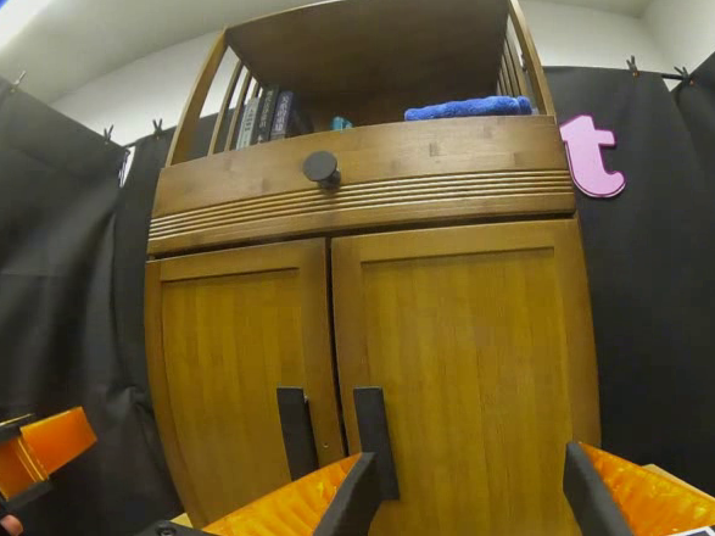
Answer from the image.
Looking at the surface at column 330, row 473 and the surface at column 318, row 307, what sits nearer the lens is the surface at column 330, row 473.
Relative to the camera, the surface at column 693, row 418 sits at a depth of 784 mm.
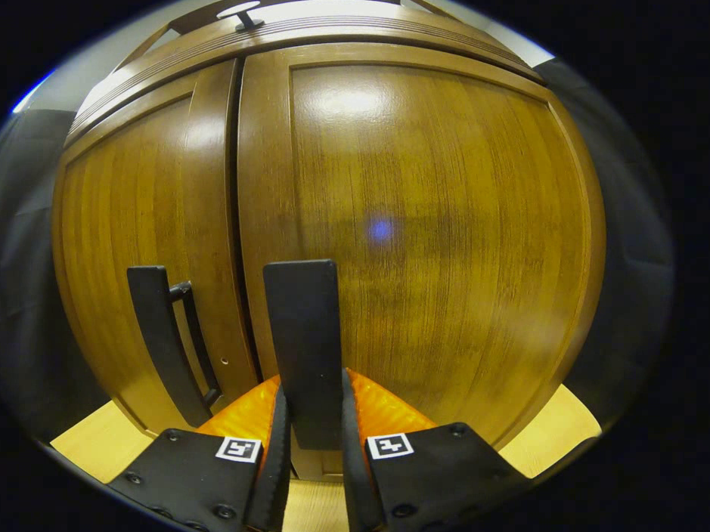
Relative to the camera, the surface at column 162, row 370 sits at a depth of 101 mm.
